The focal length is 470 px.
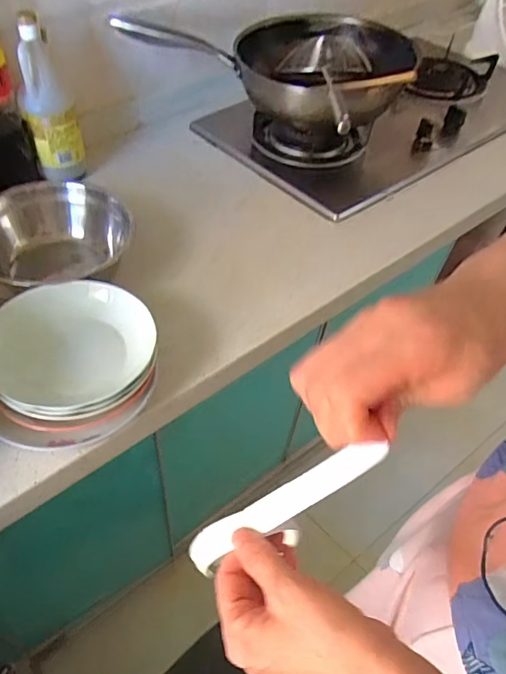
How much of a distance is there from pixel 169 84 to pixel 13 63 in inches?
11.98

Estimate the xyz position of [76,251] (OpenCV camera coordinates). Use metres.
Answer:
(-0.280, -0.111, 0.766)

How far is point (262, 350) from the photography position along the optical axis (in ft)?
2.232

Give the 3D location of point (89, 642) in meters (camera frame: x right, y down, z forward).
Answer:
(-0.388, 0.716, 0.926)

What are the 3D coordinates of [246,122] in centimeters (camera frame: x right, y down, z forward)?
(-2.8, -36.3, 102.9)

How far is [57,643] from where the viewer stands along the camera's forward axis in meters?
0.891

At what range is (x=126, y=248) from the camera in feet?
2.396

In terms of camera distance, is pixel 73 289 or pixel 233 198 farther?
pixel 233 198

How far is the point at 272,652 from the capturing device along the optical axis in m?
0.207

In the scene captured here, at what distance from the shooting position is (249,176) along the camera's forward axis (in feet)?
3.117

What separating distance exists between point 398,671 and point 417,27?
1.592 m

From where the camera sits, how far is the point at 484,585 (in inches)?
11.71

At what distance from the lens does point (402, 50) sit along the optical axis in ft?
3.436

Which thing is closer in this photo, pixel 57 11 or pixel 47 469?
pixel 47 469

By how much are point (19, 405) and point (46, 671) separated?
2.535 ft

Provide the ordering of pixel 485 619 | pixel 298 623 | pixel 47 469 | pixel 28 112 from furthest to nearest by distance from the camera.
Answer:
pixel 28 112 → pixel 47 469 → pixel 485 619 → pixel 298 623

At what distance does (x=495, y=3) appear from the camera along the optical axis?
1.294 meters

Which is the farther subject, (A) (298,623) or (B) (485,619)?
(B) (485,619)

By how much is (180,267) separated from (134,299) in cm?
16.1

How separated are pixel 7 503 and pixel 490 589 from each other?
1.525ft

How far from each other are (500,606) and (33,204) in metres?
0.769

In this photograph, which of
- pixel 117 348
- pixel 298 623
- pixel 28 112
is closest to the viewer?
pixel 298 623

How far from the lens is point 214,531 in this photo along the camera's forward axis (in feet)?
0.909
